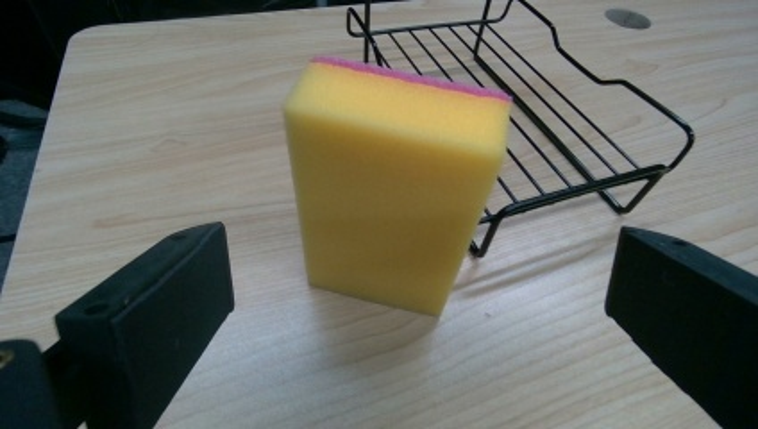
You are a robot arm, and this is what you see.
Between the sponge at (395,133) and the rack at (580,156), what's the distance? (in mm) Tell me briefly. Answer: Measured in 3D, the distance from the sponge at (395,133) to the rack at (580,156) is 215 mm.
